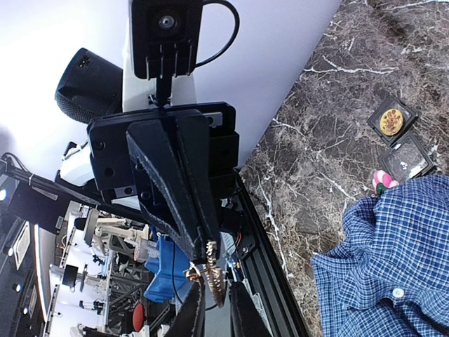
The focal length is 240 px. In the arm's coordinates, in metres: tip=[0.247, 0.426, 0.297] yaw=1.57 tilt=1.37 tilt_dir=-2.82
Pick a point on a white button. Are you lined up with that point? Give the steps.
White button: pixel (398, 293)
Spot straight below the gripper: (389, 296)
Gap right in the image ≈ 0.009 m
Gap up in the image ≈ -0.001 m
Image right, in the arm's axes = (cos(yaw), sin(yaw)) = (cos(1.57), sin(1.57)) = (0.001, 1.000)
Image up, in the arm's axes = (-sin(yaw), cos(yaw)) = (-1.000, 0.001)
Move = gap right × image right + gap up × image up = 0.009 × (0.001, 1.000) + (-0.001) × (-1.000, 0.001) = (0.001, 0.009) m
New position = tip + move = (0.247, 0.426) + (0.001, 0.009) = (0.248, 0.435) m
Distance to move = √(0.001² + 0.009²) = 0.009 m
Lined up (within 0.02 m)? 0.009 < 0.02, so yes
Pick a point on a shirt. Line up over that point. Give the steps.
Shirt: pixel (395, 253)
Spot straight below the gripper: (389, 296)
Gap right in the image ≈ 0.033 m
Gap up in the image ≈ 0.027 m
Image right, in the arm's axes = (cos(yaw), sin(yaw)) = (cos(1.57), sin(1.57)) = (0.001, 1.000)
Image up, in the arm's axes = (-sin(yaw), cos(yaw)) = (-1.000, 0.001)
Move = gap right × image right + gap up × image up = 0.033 × (0.001, 1.000) + 0.027 × (-1.000, 0.001) = (-0.027, 0.033) m
New position = tip + move = (0.247, 0.426) + (-0.027, 0.033) = (0.220, 0.459) m
Distance to move = √((-0.027)² + 0.033²) = 0.043 m
Lined up before the move (within 0.02 m)? 0.043 ≥ 0.02, so no
